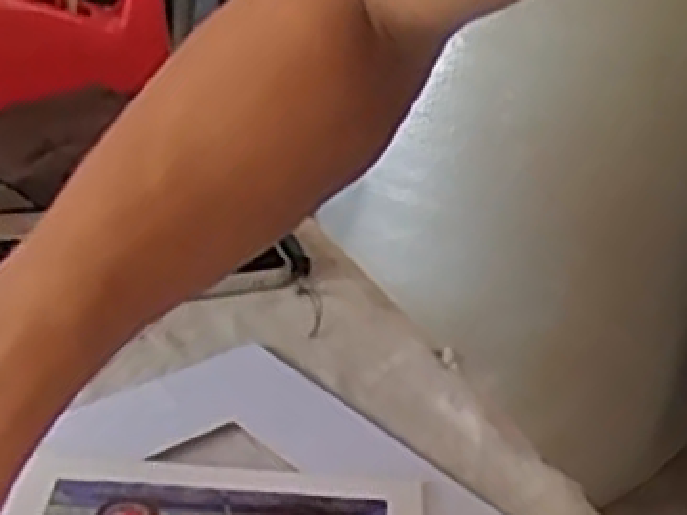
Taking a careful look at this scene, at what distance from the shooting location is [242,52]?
0.393 m

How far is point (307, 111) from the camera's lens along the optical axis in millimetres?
399

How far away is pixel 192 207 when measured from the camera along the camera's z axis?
1.238 ft

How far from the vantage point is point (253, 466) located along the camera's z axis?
477mm

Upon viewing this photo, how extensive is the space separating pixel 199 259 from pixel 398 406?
18.1cm

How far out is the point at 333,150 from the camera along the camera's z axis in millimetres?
414

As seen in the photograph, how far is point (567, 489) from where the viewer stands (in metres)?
0.475

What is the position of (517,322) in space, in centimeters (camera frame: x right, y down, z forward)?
(24.1, 9.1, 151.7)

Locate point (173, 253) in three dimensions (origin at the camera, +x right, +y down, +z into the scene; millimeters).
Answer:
(-57, -1, 376)

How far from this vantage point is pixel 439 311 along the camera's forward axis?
143.9 cm

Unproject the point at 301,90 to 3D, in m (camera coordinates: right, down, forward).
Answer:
(-0.014, -0.058, 0.394)

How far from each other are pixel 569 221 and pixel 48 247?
1.204 meters

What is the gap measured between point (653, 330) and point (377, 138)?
129.1 centimetres

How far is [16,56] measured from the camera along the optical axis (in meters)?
0.858

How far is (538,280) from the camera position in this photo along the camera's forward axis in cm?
151.0
